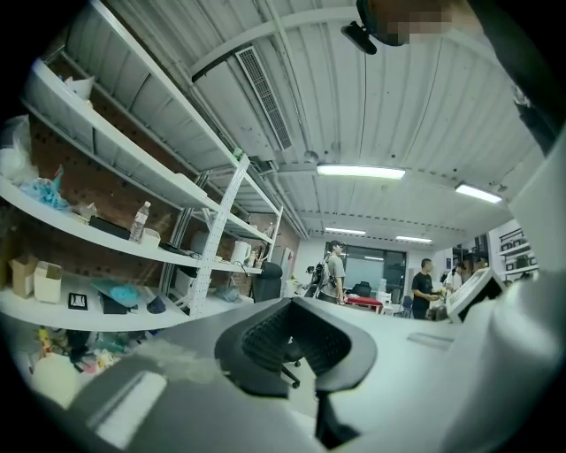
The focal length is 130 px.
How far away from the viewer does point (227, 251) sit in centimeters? 186 cm, roughly.
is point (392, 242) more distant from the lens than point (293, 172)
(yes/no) yes
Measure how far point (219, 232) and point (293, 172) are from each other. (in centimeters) ~161 cm
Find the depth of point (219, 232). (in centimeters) Roughly 94 cm.
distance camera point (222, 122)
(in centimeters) It's 128 cm away.
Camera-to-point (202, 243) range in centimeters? Somewhere near 118 cm.
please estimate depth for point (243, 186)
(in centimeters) Somewhere near 135 cm.
